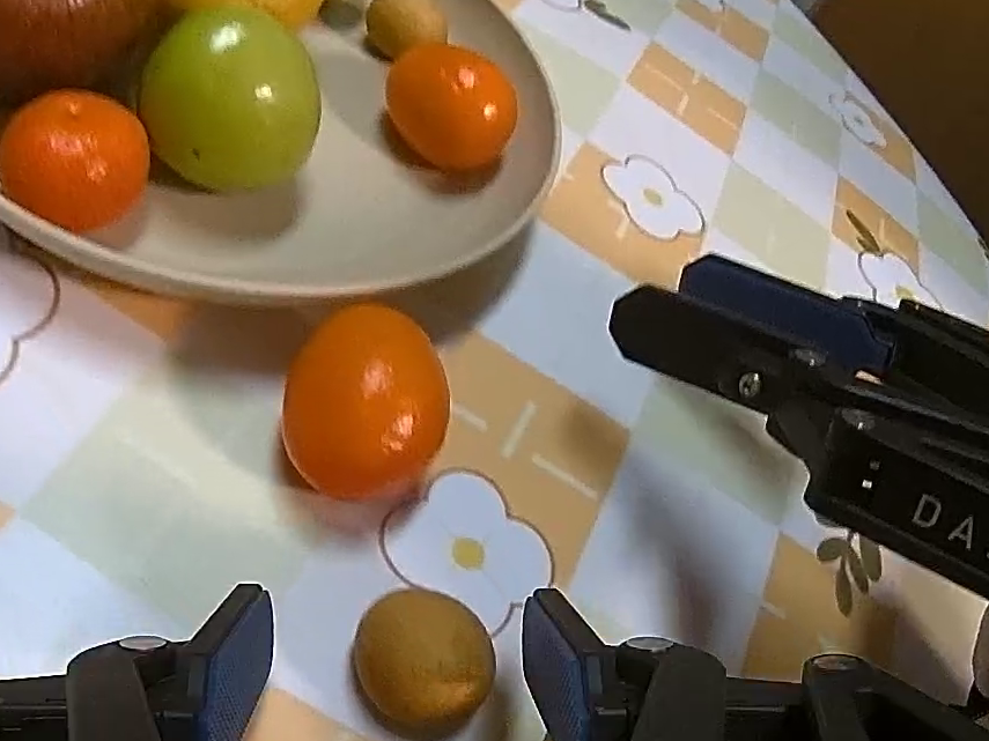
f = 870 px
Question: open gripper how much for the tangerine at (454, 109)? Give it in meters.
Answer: 0.040m

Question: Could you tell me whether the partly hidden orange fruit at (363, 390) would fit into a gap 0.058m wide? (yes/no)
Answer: Yes

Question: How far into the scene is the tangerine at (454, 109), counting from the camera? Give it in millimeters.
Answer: 233mm.

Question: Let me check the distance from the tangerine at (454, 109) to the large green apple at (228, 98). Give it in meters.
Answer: 0.071m

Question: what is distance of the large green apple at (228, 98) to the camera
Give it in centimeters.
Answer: Maybe 18.9cm.

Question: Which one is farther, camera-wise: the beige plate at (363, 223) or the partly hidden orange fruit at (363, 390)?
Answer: My answer is the beige plate.

